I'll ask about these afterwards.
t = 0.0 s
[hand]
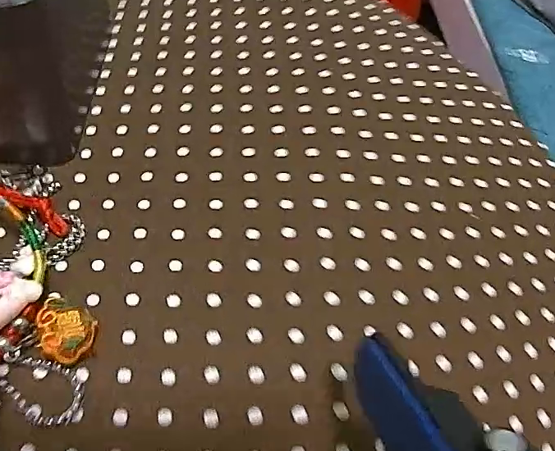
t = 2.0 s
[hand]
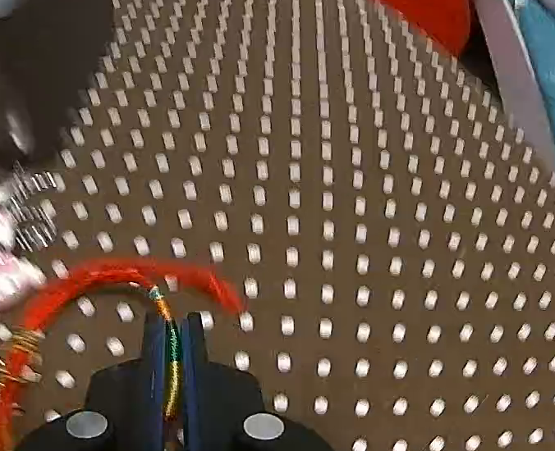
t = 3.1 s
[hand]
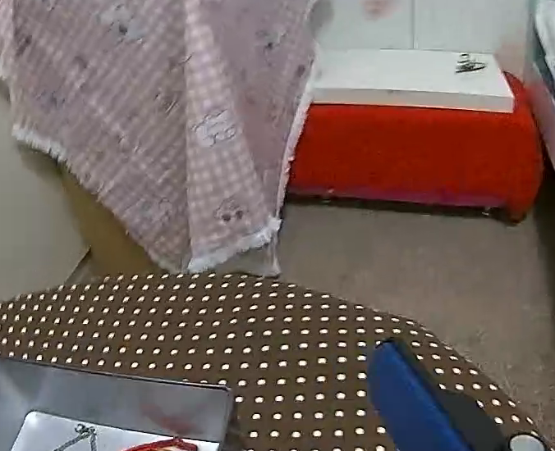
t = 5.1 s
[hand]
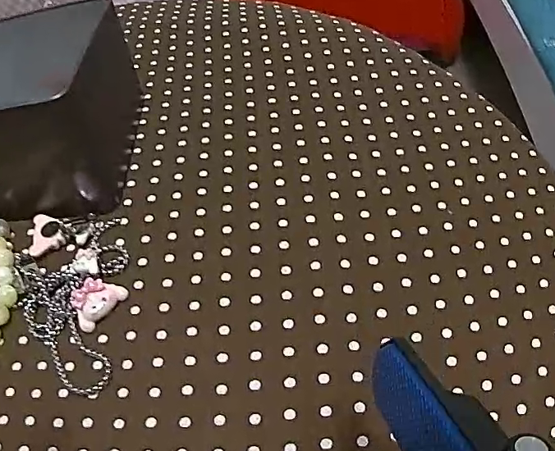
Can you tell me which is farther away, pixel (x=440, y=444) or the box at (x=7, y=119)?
the box at (x=7, y=119)
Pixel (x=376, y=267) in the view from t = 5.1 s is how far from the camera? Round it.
approximately 20 centimeters
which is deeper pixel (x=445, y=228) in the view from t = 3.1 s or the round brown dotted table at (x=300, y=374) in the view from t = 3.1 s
pixel (x=445, y=228) in the view from t = 3.1 s
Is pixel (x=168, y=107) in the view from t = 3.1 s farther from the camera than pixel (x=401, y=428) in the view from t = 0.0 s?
yep
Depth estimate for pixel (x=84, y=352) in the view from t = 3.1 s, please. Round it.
approximately 32 centimeters
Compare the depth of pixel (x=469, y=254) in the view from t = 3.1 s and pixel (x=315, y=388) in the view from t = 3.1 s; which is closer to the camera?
pixel (x=315, y=388) in the view from t = 3.1 s
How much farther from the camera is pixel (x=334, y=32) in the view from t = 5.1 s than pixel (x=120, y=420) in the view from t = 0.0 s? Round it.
18 centimeters
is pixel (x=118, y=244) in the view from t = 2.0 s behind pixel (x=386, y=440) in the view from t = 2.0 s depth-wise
yep
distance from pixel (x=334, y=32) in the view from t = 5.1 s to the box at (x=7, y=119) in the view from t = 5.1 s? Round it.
approximately 21 centimeters
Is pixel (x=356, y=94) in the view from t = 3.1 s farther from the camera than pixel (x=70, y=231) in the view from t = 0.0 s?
yep
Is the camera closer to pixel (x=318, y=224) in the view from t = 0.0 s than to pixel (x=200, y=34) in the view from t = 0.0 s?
yep
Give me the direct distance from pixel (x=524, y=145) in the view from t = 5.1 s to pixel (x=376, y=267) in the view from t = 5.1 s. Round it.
approximately 11 centimeters
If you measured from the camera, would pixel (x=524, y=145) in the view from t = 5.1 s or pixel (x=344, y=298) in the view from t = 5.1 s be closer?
pixel (x=344, y=298) in the view from t = 5.1 s
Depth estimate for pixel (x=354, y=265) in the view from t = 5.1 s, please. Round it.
approximately 20 centimeters
